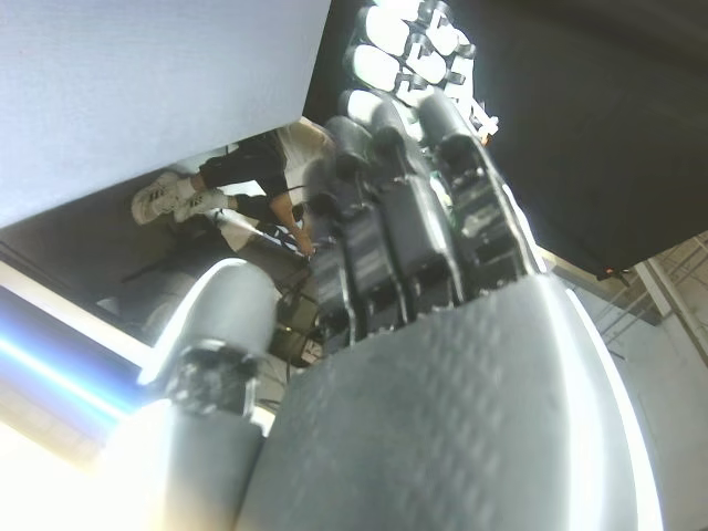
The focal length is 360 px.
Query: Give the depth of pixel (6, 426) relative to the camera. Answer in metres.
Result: About 0.417m
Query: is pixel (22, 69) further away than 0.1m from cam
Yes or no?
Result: Yes
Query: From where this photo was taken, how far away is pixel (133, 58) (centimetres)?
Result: About 35.6cm
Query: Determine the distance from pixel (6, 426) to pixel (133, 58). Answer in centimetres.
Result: About 44.5cm
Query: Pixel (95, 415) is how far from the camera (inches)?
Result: About 18.7in
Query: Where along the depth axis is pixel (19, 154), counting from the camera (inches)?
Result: About 11.7in
